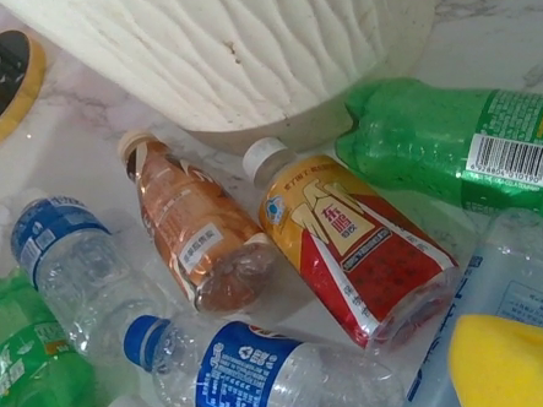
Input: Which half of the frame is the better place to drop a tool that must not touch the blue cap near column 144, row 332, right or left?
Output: right
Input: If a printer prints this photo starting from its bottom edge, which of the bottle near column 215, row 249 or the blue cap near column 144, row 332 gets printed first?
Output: the blue cap
